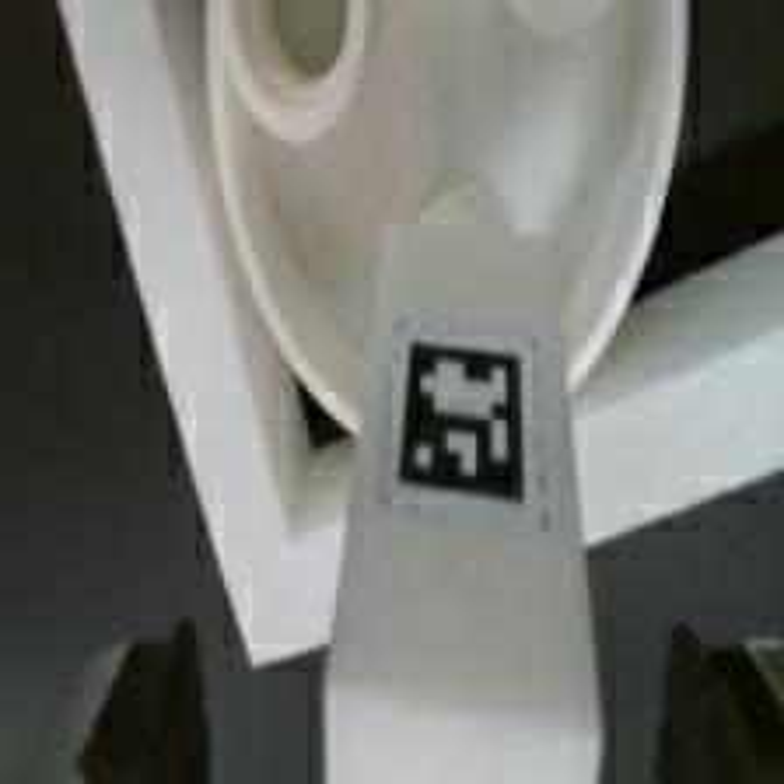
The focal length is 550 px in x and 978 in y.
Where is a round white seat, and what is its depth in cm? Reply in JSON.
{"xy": [561, 176], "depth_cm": 14.0}
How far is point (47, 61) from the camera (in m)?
0.15
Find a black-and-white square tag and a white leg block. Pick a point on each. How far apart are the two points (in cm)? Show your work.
Black-and-white square tag: at (456, 421), depth ≈ 9.3 cm
White leg block: at (456, 561), depth ≈ 8.1 cm
Offset in the image plane ≈ 1.1 cm
Depth offset = 9.3 − 8.1 = 1.2 cm
Straight-line distance = √(offset in the image plane² + depth offset²) = √(1.1² + 1.2²) = 1.6 cm
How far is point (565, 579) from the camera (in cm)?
7.9
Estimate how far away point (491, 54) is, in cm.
13.6
